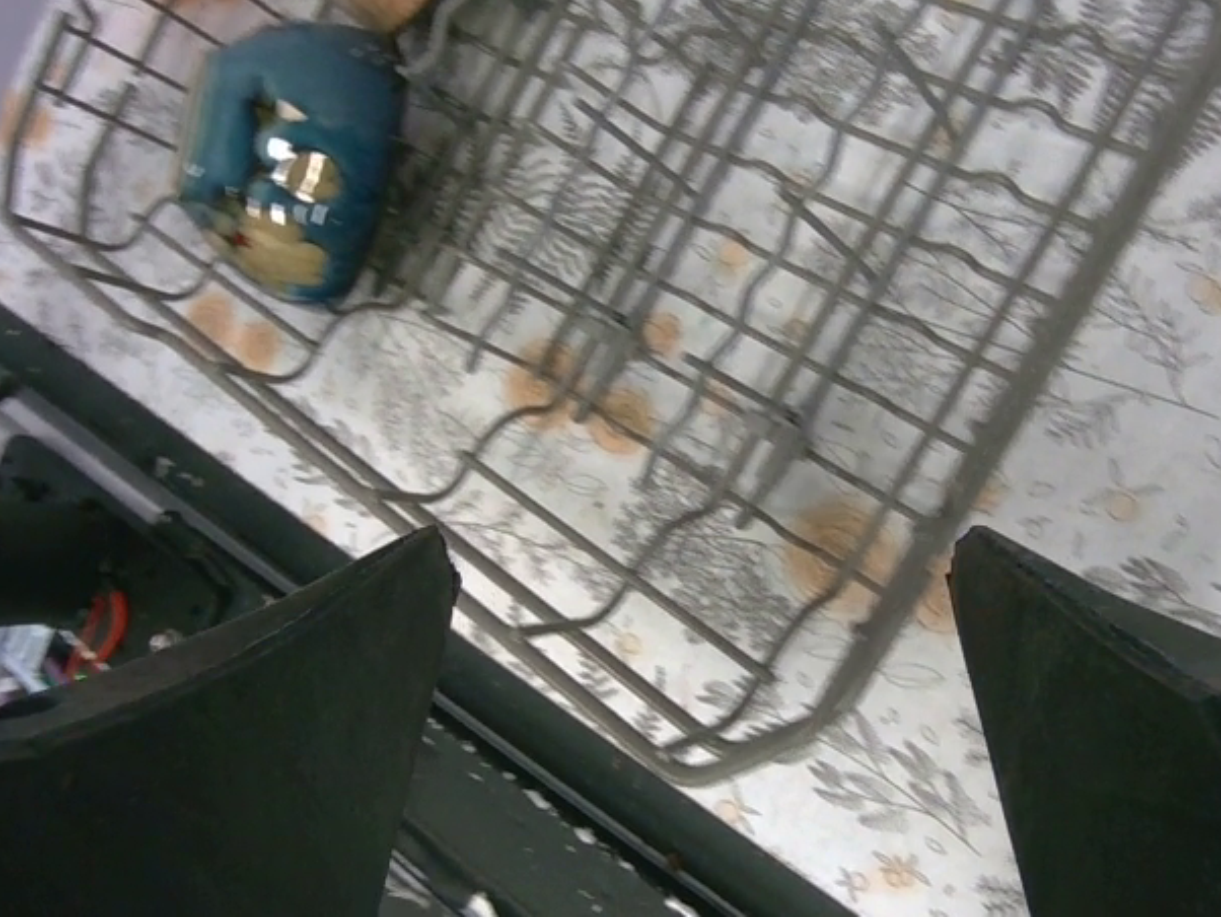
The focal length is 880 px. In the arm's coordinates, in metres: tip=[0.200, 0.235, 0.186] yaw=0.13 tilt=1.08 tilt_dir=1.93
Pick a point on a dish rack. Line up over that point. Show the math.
Dish rack: at (775, 181)
Where the gripper would land: (899, 563)
Offset right in the image ≈ -0.043 m
Offset up in the image ≈ 0.152 m
Image right, in the arm's axes = (cos(yaw), sin(yaw)) = (cos(0.13), sin(0.13)) = (0.992, 0.130)
Image up, in the arm's axes = (-sin(yaw), cos(yaw)) = (-0.130, 0.992)
Move = offset right × image right + offset up × image up = -0.043 × (0.992, 0.130) + 0.152 × (-0.130, 0.992) = (-0.062, 0.145) m
New position = tip + move = (0.200, 0.235) + (-0.062, 0.145) = (0.138, 0.380) m
Distance to move = √((-0.062)² + 0.145²) = 0.158 m
Lined up before moving (within 0.02 m)? 0.158 ≥ 0.02, so no
